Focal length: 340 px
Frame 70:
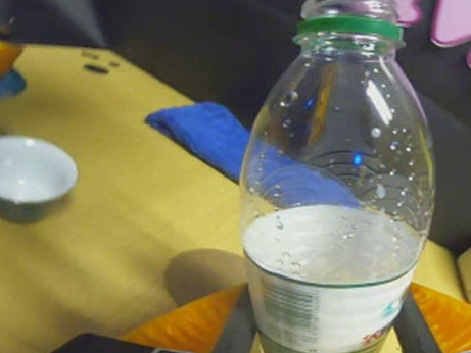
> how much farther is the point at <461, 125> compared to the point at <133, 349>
approximately 13.9 in
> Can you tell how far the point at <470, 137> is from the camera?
approximately 17.2 in
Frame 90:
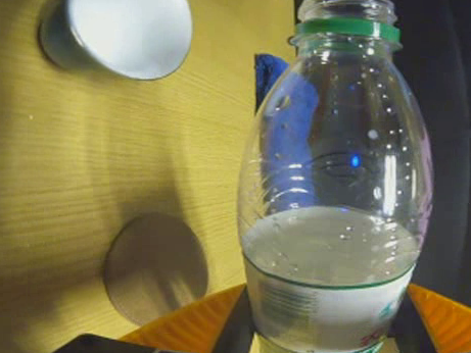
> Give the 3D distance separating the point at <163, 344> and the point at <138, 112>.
approximately 5.8 in
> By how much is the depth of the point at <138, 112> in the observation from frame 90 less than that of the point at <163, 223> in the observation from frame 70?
4.0 in
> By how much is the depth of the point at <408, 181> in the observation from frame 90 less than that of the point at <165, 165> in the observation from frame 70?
11.2 in
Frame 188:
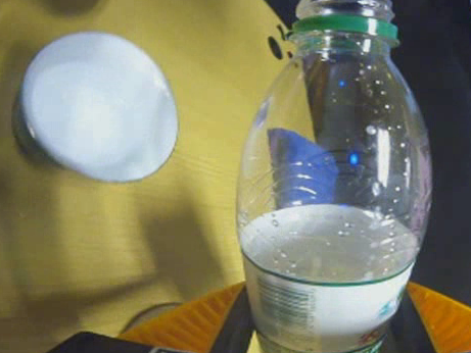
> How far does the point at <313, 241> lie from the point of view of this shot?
approximately 3.6 in
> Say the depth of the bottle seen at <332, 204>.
approximately 3.5 in
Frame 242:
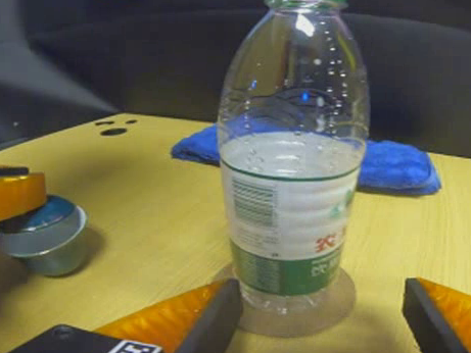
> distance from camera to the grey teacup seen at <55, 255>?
approximately 8.6 in
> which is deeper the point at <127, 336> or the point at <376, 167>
the point at <376, 167>
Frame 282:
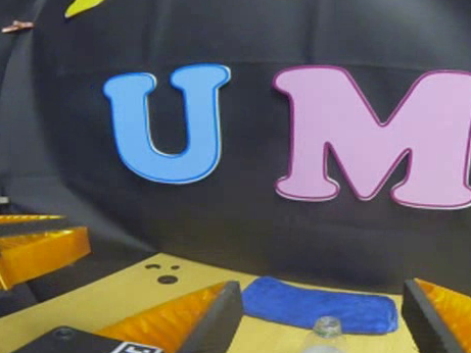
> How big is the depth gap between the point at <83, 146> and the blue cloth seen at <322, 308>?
approximately 7.4 in
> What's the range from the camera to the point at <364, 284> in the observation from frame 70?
approximately 3.6 in
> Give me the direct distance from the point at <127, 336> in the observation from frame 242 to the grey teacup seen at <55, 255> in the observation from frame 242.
approximately 6.2 in
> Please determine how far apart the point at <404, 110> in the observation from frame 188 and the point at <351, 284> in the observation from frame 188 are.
approximately 2.5 in
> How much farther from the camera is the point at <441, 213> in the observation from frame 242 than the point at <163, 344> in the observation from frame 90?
8.1 in
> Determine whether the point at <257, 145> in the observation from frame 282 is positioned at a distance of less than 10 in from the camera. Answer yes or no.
no
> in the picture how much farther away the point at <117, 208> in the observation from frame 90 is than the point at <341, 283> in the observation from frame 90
approximately 3.4 in
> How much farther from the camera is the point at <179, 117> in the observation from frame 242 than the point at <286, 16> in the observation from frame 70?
7.1 in
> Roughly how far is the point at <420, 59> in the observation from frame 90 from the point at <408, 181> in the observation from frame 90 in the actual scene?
approximately 18.4 in
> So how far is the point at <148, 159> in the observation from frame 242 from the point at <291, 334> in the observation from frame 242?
approximately 14.6 in
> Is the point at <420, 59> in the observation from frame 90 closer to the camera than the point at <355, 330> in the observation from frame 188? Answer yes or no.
no
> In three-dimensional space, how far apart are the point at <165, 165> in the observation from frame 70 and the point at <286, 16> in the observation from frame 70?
approximately 13.8 in
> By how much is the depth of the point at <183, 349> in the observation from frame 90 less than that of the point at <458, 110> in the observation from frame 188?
12.1 in
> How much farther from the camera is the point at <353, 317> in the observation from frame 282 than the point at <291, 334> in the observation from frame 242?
17.5 in
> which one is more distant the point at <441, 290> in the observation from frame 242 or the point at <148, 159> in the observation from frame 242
the point at <148, 159> in the observation from frame 242
